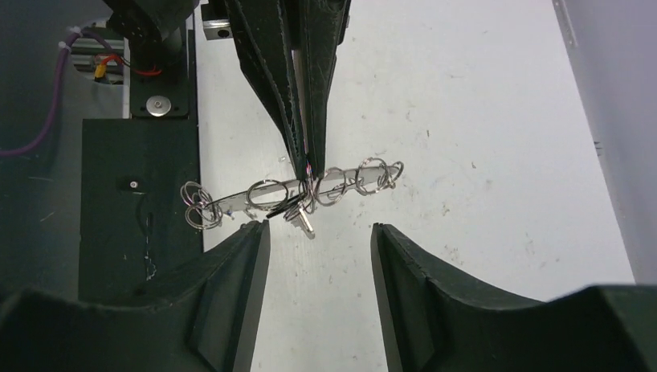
Q: At what distance from the camera does the surface at (291, 177) appear in centimeters? Format: JSON
A: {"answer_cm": 47.9}
Q: nearer the camera? the surface at (599, 42) or the surface at (384, 118)
Format: JSON
A: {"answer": "surface at (384, 118)"}
Q: how far between the surface at (291, 177) and the surface at (384, 118)
(Unit: centimeters) Format: JSON
A: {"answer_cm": 17.9}
Q: From where the camera sits, does the surface at (541, 83) lie nearer than the surface at (444, 195)? Format: JSON
A: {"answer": false}
